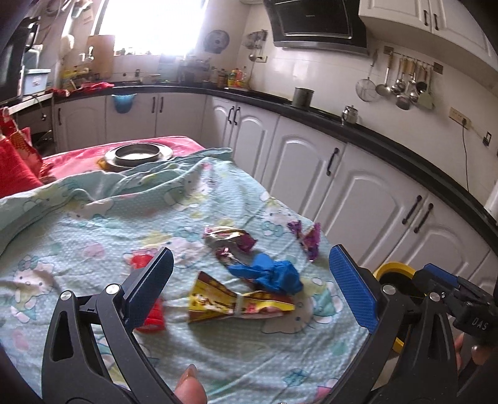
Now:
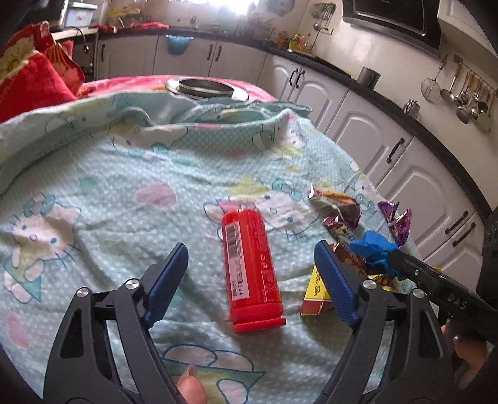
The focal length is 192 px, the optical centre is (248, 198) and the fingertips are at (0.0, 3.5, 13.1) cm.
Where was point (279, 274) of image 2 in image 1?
[170, 295]
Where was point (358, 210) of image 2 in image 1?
[248, 239]
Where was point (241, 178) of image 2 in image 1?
[151, 232]
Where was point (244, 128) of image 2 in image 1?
[155, 190]
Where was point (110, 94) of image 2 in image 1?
[62, 179]
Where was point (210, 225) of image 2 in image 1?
[126, 267]
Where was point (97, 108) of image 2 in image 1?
[55, 191]
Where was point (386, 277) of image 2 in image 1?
[267, 292]
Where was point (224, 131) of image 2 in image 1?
[139, 197]
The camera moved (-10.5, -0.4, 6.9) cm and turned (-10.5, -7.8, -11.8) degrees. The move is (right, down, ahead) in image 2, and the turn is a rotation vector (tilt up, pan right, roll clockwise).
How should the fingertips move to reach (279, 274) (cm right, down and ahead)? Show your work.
Same point in image 1: (170, 295)
Lens distortion: too large to triangulate
Depth by eye ~ 14.6 cm
Right of the camera ~ 2.5 cm
Down from the camera ~ 6.2 cm
Offset = (right, down, depth) - fingertips = (2.5, 6.2, 14.6) - (0.0, 3.5, 13.1) = (2.5, 2.7, 1.5) cm
Between the fingers? no
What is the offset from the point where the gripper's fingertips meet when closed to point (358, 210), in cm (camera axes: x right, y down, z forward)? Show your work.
Same point in image 1: (248, 239)
Lens distortion: too large to triangulate
Depth by eye ~ 21.0 cm
Right of the camera ~ 13.5 cm
Down from the camera ~ 1.5 cm
Offset = (right, down, depth) - fingertips = (13.5, 1.5, 21.0) - (0.0, 3.5, 13.1) = (13.5, -2.0, 7.9) cm
Between the fingers? no
